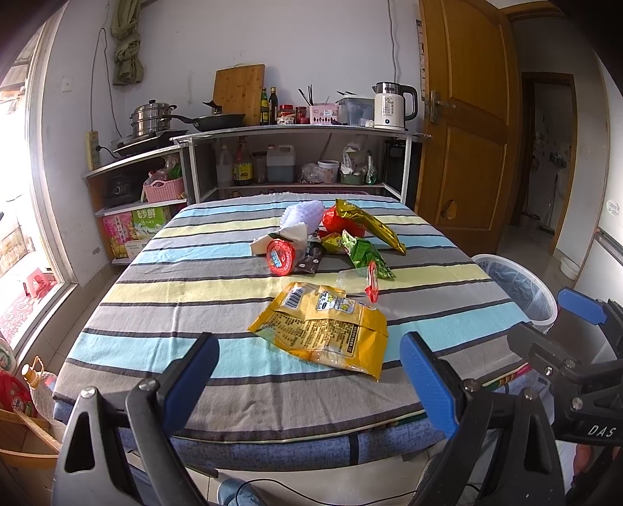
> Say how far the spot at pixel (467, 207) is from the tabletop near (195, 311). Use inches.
59.5
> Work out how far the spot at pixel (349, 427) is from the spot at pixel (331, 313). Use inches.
4.3
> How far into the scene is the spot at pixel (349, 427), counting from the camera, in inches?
5.5
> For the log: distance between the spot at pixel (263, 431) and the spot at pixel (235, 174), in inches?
52.9
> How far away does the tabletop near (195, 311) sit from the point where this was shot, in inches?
9.7
